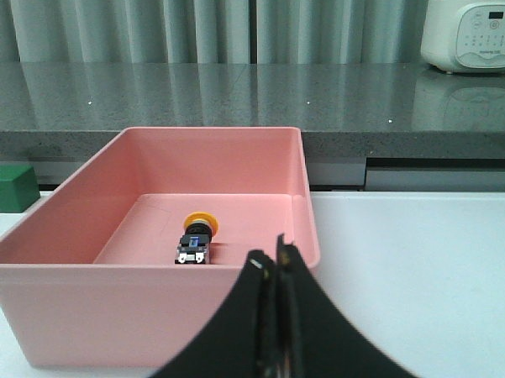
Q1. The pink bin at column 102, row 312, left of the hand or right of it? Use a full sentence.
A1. With the gripper as reference, the pink bin at column 102, row 312 sits to the left.

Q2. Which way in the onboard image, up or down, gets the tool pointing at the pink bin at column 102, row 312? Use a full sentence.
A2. Per the wrist feed, pointing the jaws at the pink bin at column 102, row 312 needs a move down.

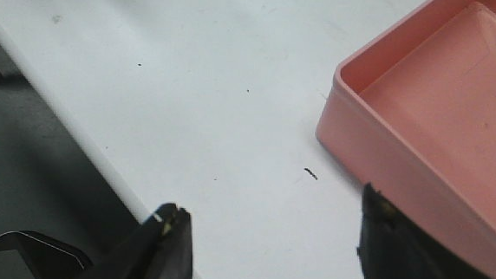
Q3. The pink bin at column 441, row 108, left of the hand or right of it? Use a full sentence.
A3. With the gripper as reference, the pink bin at column 441, row 108 sits to the right.

